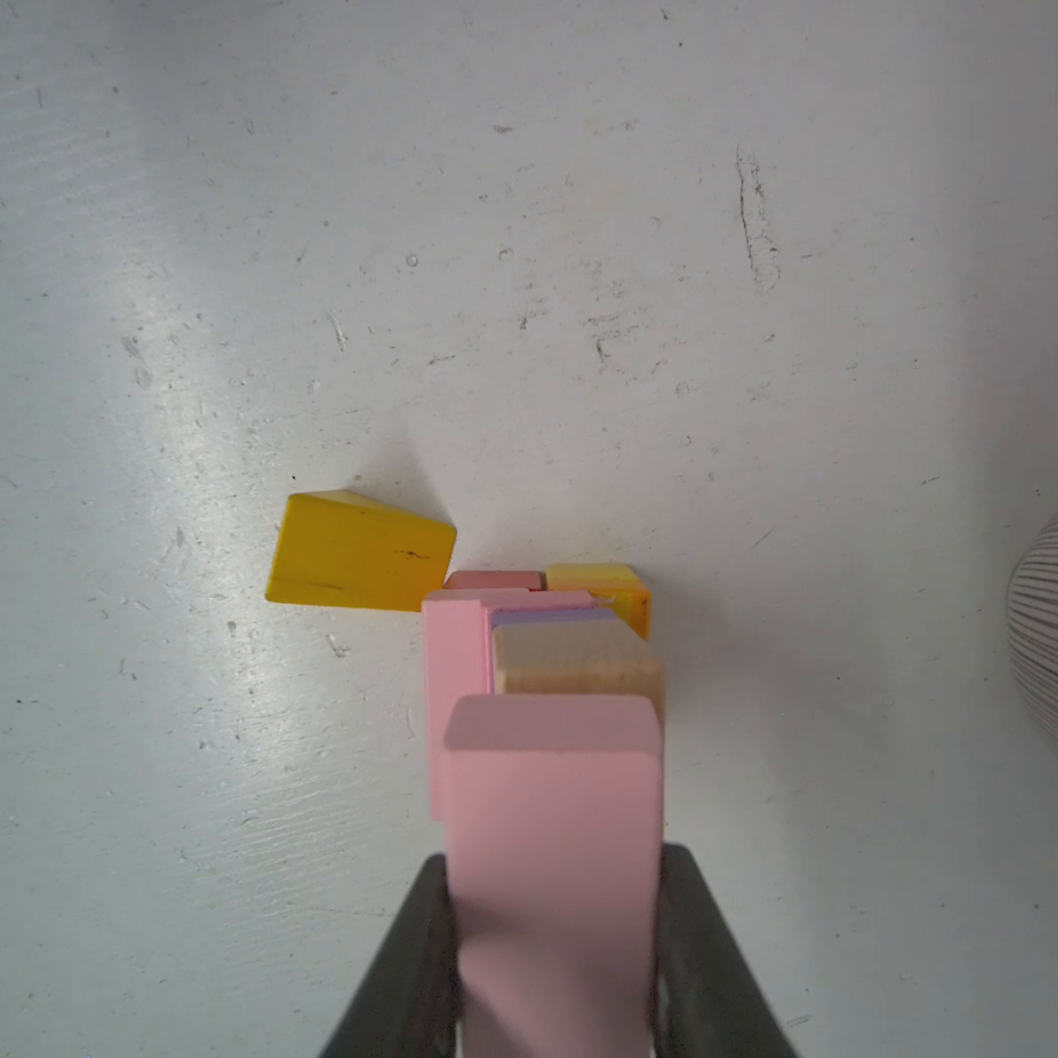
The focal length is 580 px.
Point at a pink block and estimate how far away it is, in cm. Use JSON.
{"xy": [555, 762], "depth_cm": 7.9}
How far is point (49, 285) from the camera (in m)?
0.190
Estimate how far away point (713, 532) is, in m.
0.202
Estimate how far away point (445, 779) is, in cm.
8.0
